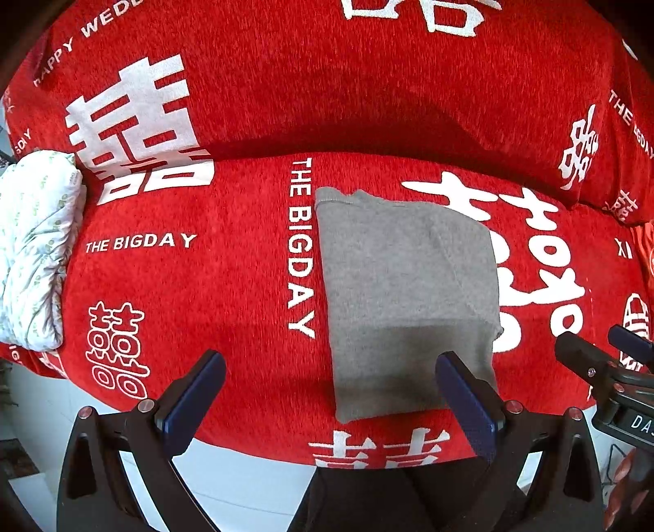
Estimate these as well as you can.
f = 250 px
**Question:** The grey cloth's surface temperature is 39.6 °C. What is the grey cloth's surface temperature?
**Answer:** The grey cloth's surface temperature is 39.6 °C.

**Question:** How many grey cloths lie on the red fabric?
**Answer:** There is one grey cloth on the red fabric.

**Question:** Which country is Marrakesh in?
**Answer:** Morocco

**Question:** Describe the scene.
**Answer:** A folded grey cloth lies on a red fabric surface printed with white Chinese characters and English words. A folded white patterned cloth sits at the left. Dark gripper jaws reach in from the bottom, above a pale floor.

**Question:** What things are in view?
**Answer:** In view are a grey cloth, a folded white patterned cloth, red printed fabric, black gripper jaws, a pale floor and part of a person's hand.

**Question:** depth of the surface at (330,452)
(in metres) A rough figure will do. Just the number.
**Answer:** 0.29

